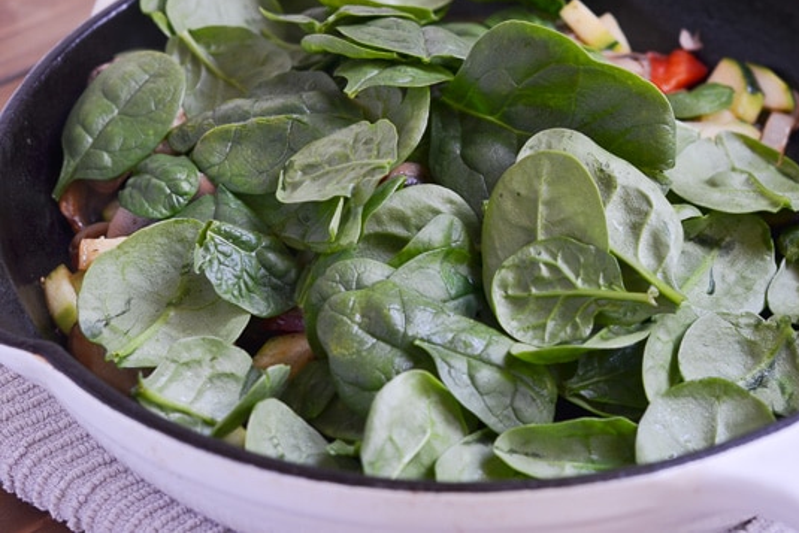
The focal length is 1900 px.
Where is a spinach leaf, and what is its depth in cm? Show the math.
Pixel: (560, 93)
Edges: (465, 63), (671, 132)
Span in pixels = √((671 - 465)² + (132 - 63)²) = 217 px
True span ≈ 5.7 cm
Distance from the camera = focal length × true span / span in pixels = 1900 × 5.7 / 217 = 49.9 cm
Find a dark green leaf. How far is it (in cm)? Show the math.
Pixel: (120, 117)
Edges: (54, 196), (171, 58)
Span in pixels = √((171 - 54)² + (196 - 58)²) = 181 px
True span ≈ 5.1 cm
Distance from the camera = focal length × true span / span in pixels = 1900 × 5.1 / 181 = 53.5 cm
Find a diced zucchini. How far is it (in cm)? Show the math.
Pixel: (61, 297)
Edges: (58, 266), (66, 333)
Span in pixels = √((66 - 58)² + (333 - 266)²) = 67 px
True span ≈ 1.8 cm
Distance from the camera = focal length × true span / span in pixels = 1900 × 1.8 / 67 = 51.0 cm
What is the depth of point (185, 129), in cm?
53.5
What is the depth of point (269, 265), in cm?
49.4
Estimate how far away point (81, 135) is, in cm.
54.1
